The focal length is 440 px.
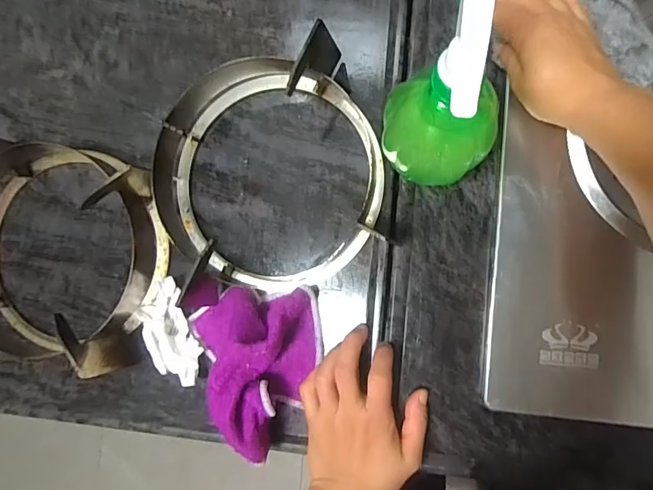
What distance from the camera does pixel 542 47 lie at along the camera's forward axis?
12.33 inches

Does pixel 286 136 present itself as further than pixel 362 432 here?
Yes

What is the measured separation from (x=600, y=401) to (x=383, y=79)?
0.389 metres

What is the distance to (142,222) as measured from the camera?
1.351ft

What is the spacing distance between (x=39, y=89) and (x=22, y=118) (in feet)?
0.114

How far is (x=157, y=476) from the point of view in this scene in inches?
54.11

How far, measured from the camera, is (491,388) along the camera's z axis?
0.360m

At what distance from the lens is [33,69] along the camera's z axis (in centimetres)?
48.4

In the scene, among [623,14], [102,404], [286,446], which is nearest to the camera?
[623,14]

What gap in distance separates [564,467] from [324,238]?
0.945ft

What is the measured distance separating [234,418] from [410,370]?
15.6 centimetres

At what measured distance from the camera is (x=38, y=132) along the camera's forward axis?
1.588 ft

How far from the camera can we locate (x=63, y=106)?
479 mm

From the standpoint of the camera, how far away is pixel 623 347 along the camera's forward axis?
43.5 centimetres

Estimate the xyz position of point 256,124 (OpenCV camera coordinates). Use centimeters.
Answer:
(-6.5, -11.4, 43.3)

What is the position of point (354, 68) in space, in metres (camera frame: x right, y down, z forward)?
(0.028, -0.163, 0.415)

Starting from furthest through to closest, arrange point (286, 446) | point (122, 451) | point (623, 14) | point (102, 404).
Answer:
point (122, 451), point (102, 404), point (286, 446), point (623, 14)

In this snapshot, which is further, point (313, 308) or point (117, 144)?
point (117, 144)

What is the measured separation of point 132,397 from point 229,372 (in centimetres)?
13.6

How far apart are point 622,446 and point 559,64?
1.045 feet

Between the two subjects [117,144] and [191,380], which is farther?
[117,144]

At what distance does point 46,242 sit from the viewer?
1.558 feet

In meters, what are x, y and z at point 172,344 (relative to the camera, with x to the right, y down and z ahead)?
(-0.141, 0.093, 0.424)
